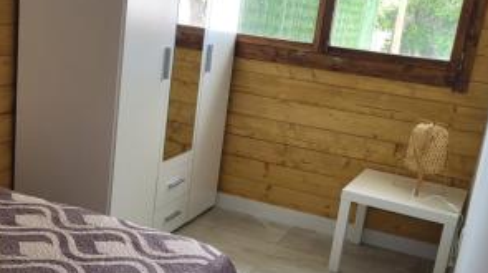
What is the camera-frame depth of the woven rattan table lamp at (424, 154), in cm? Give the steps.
Edges: (431, 122), (417, 194)
Physical size across the line of sight ≈ 37.4 cm
Size in the image = sqrt((431 - 417)^2 + (194 - 122)^2) = 73 px
Focal length ≈ 620 px
Distance from the camera = focal length * physical size / size in the image = 620 * 37.4 / 73 = 317.6 cm
